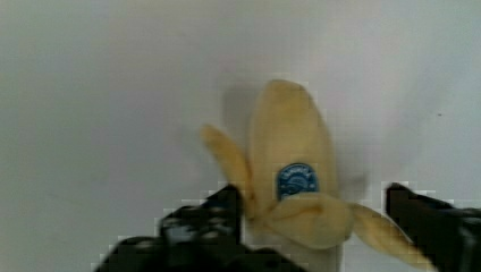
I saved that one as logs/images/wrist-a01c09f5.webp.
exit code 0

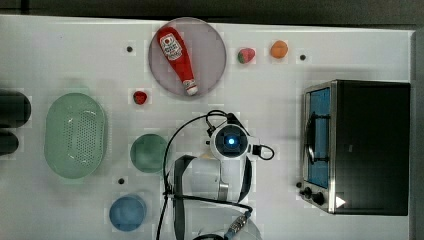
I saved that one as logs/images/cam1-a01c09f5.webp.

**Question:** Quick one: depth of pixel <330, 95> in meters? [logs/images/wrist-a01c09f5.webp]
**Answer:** 0.168 m.

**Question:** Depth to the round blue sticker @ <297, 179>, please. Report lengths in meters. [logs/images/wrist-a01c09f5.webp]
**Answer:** It's roughly 0.155 m from the lens.

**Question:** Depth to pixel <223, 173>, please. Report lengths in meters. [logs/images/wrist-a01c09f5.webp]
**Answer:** 0.167 m, roughly.

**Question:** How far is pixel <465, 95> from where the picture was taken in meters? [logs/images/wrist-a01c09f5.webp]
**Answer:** About 0.166 m from the camera.

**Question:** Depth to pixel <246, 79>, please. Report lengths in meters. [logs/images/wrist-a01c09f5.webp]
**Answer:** About 0.168 m from the camera.

